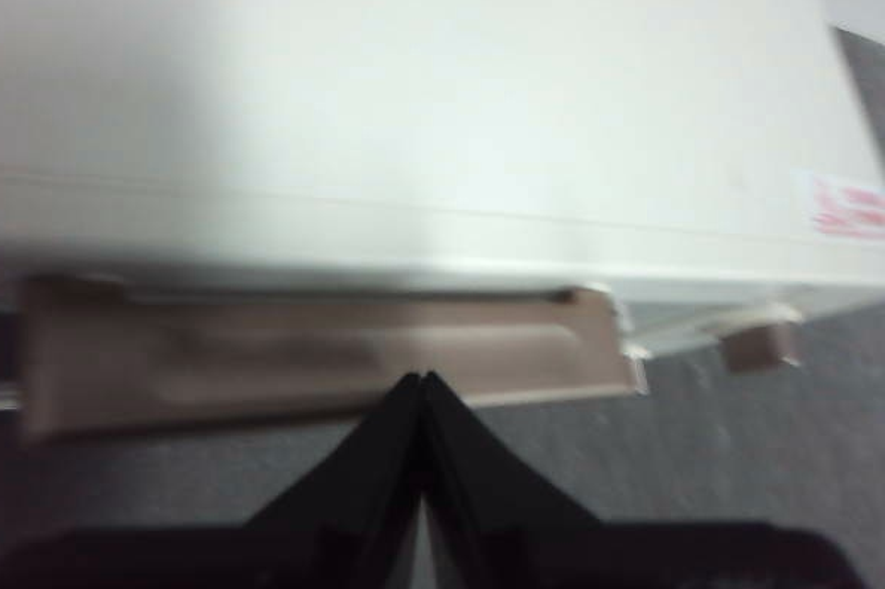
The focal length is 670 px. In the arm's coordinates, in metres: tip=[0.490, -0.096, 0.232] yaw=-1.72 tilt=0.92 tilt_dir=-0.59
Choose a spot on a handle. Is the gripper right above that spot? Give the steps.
Handle: at (322, 366)
Spot straight below the gripper: (182, 517)
Error right in the picture ~ -0.014 m, after correcting for the viewing angle (in raw pixels, the point is right of the landing spot)
Error up in the picture ~ 0.012 m
Picture right, in the arm's axes = (cos(yaw), sin(yaw)) = (cos(-1.72), sin(-1.72)) = (-0.149, -0.989)
Picture up, in the arm's axes = (-sin(yaw), cos(yaw)) = (0.989, -0.149)
Move = error right * picture right + error up * picture up = -0.014 * (-0.149, -0.989) + 0.012 * (0.989, -0.149) = (0.014, 0.012) m
Target = tip + move = (0.490, -0.096) + (0.014, 0.012) = (0.504, -0.084) m
Length of the move = sqrt(0.014**2 + 0.012**2) = 0.018 m
Lined up (within 0.02 m)? 0.018 < 0.02, so yes
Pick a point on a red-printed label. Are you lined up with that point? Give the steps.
Red-printed label: at (844, 206)
Spot straight below the gripper: (182, 517)
Error right in the picture ~ 0.169 m
Error up in the picture ~ 0.092 m
Picture right, in the arm's axes = (cos(yaw), sin(yaw)) = (cos(-1.72), sin(-1.72)) = (-0.149, -0.989)
Picture up, in the arm's axes = (-sin(yaw), cos(yaw)) = (0.989, -0.149)
Move = error right * picture right + error up * picture up = 0.169 * (-0.149, -0.989) + 0.092 * (0.989, -0.149) = (0.066, -0.181) m
Target = tip + move = (0.490, -0.096) + (0.066, -0.181) = (0.556, -0.277) m
Length of the move = sqrt(0.066**2 + (-0.181)**2) = 0.193 m
Lined up (within 0.02 m)? 0.193 >= 0.02, so no
